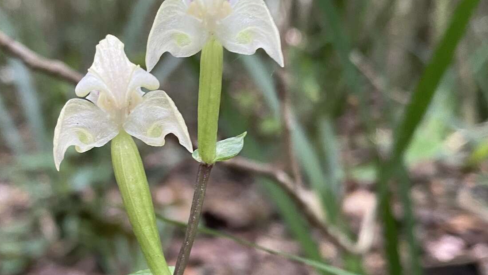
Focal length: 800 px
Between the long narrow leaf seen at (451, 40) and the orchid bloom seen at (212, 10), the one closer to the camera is the orchid bloom.
